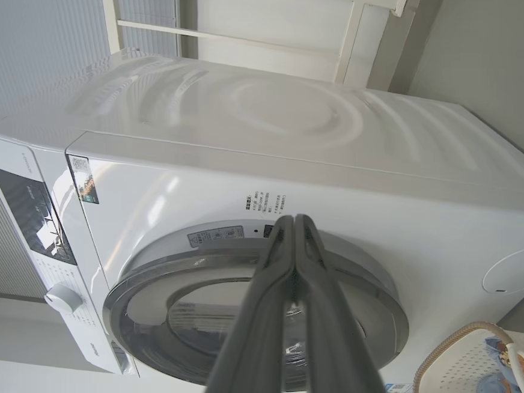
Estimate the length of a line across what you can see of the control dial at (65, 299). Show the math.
Physical size ≈ 5.3 cm
Opposite edges: (52, 286), (75, 310)
Size in the image = √((75 - 52)² + (310 - 286)²) = 33 px
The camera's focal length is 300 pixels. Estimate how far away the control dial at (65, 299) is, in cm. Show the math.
Distance = focal length × physical size / size in the image = 300 × 5.3 / 33 = 48.2 cm
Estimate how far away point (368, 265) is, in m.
0.364
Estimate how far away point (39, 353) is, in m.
1.737
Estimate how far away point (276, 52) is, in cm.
108.1
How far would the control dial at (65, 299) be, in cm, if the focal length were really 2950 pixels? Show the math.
Distance = focal length × physical size / size in the image = 2950 × 5.3 / 33 = 473.8 cm
